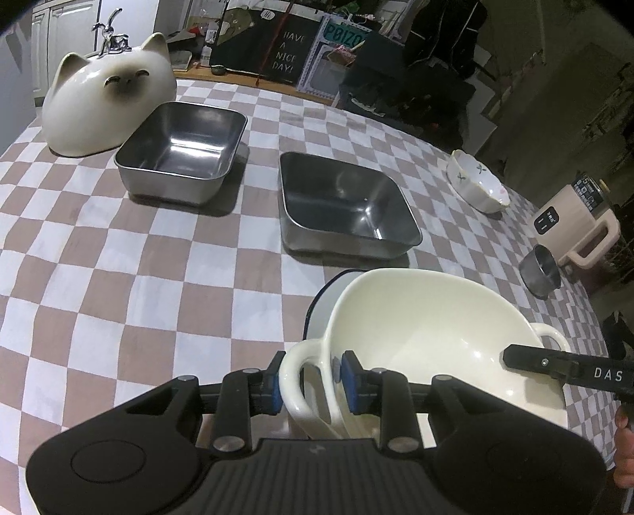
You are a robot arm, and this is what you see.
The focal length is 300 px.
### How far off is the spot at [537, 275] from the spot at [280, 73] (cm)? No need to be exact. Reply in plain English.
Straight-line distance, the spot at [280, 73] to the spot at [537, 275]: 193 cm.

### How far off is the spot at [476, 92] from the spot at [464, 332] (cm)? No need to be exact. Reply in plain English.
Straight-line distance, the spot at [464, 332] to the spot at [476, 92]: 230 cm.

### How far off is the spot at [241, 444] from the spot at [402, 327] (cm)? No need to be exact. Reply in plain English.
Straight-line distance, the spot at [402, 327] to the spot at [241, 444]: 16 cm.

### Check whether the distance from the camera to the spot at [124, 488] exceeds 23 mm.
yes

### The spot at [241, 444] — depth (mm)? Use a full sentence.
Measured from the camera, the spot at [241, 444] is 60 mm away.

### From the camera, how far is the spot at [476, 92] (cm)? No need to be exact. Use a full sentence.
The distance from the camera to the spot at [476, 92] is 159 cm.

